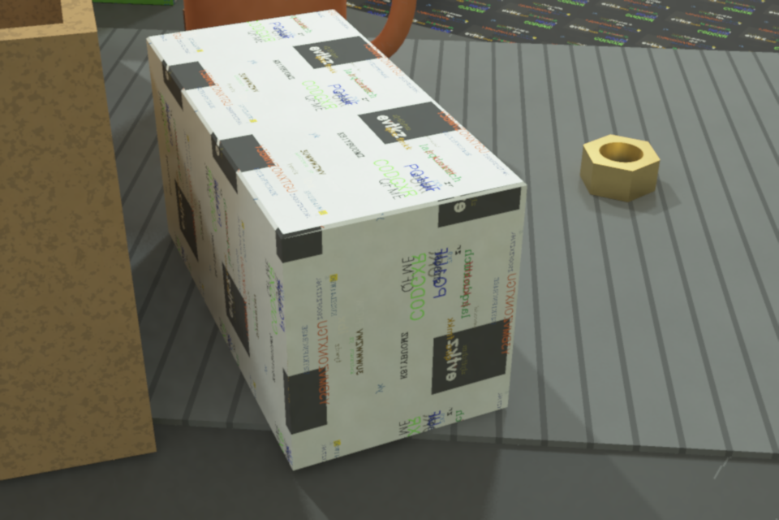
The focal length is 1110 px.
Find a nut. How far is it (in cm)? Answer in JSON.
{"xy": [619, 168], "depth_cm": 41.1}
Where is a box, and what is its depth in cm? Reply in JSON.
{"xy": [337, 231], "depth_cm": 26.1}
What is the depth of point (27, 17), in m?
0.521
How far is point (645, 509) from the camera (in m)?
0.289
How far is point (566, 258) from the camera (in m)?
0.384
